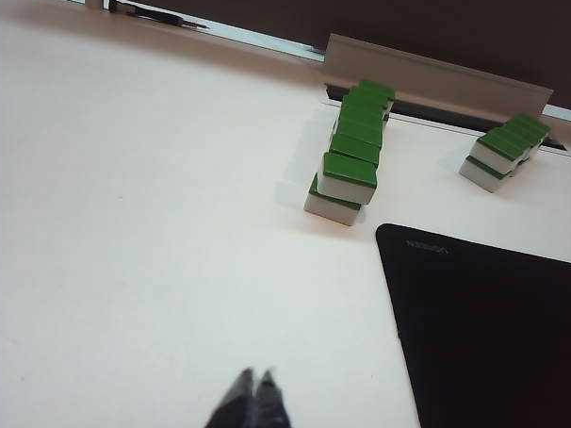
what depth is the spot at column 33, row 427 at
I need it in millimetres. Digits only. 182
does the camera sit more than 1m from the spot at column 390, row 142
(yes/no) no
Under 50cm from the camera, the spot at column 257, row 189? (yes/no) yes
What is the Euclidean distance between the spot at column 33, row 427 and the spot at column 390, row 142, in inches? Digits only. 17
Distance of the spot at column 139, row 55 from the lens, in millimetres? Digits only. 511
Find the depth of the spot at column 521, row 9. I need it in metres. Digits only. 0.61
